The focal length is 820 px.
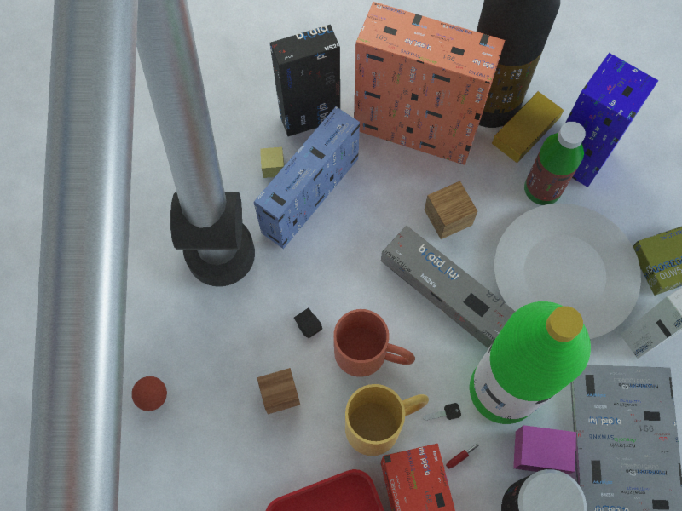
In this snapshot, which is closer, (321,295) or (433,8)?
(321,295)

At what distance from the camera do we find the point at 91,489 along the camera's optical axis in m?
0.48

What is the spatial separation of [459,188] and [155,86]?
46.1 cm

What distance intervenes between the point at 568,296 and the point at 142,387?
1.823ft

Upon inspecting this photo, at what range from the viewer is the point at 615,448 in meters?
1.00

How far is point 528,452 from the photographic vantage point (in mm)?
968

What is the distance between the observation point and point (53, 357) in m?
0.49

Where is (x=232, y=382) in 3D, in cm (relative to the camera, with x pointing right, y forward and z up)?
(-13.8, 104.5, -16.2)

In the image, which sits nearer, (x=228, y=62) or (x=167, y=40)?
(x=167, y=40)

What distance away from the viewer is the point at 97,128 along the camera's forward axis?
50.9cm

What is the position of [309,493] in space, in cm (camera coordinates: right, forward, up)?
(-3.8, 99.5, -28.8)

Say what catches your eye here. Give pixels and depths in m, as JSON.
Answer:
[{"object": "cube", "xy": [271, 161], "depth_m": 1.122}, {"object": "box", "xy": [608, 111], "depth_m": 0.980}, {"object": "ball", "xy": [149, 393], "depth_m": 0.998}, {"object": "mug", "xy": [378, 417], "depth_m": 1.025}]

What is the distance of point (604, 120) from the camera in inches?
39.28

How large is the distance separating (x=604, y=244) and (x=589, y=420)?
0.24 meters

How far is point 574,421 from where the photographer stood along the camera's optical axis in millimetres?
1026

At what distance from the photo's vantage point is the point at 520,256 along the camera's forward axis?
1.10 m

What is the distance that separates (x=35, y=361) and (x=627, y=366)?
0.77 m

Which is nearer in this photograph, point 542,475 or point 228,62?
point 542,475
